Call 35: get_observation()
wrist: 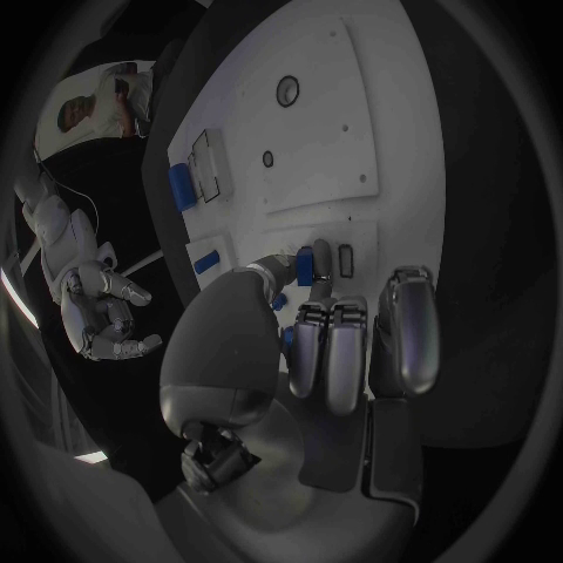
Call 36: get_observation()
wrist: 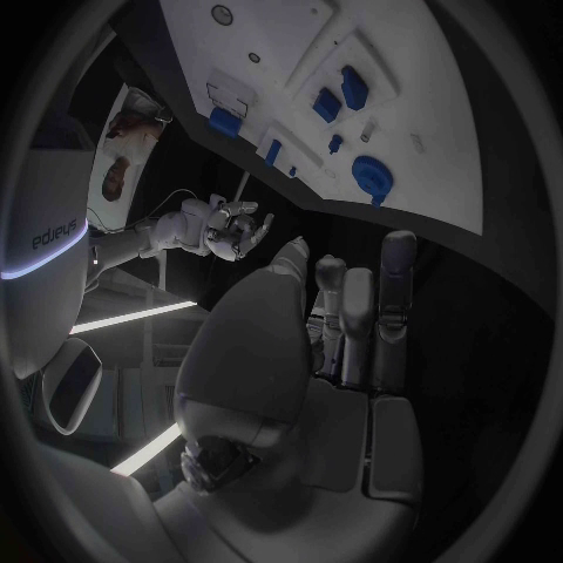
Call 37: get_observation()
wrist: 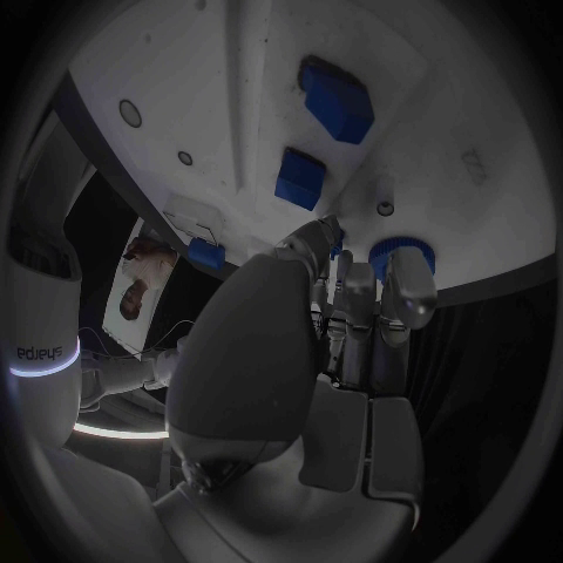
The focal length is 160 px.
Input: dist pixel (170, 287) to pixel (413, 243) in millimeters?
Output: Measured in 3D, the distance from pixel (170, 287) to pixel (413, 243) is 1760 millimetres.
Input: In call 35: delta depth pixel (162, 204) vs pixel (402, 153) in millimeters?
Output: The range offset of pixel (162, 204) beyond pixel (402, 153) is 276 millimetres.
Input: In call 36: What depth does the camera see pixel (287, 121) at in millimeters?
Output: Along the camera's viewing axis, pixel (287, 121) is 189 millimetres out.
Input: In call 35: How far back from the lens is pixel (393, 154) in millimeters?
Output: From where the picture was taken, pixel (393, 154) is about 81 millimetres away.
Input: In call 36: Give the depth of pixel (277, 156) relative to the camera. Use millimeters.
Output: The distance from the camera to pixel (277, 156) comes out to 294 millimetres.
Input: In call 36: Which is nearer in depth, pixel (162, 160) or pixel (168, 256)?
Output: Looking at pixel (162, 160) and pixel (168, 256), the camera sits closer to pixel (162, 160).
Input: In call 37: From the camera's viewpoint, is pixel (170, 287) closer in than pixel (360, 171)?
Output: No
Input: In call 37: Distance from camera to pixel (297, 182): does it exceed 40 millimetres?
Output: Yes
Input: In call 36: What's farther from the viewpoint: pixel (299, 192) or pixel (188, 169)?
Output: When pixel (299, 192) and pixel (188, 169) are compared by camera distance, the farther is pixel (188, 169).
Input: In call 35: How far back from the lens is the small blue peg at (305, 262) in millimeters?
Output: The camera sees the small blue peg at (305, 262) at a depth of 126 millimetres.
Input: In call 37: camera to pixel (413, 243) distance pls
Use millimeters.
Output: The image puts pixel (413, 243) at a depth of 95 millimetres.
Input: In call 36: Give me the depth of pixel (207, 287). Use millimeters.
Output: Relative to the camera, pixel (207, 287) sits at a depth of 1577 millimetres.
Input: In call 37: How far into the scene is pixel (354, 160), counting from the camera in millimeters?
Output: Pixel (354, 160) appears at a camera distance of 63 millimetres.
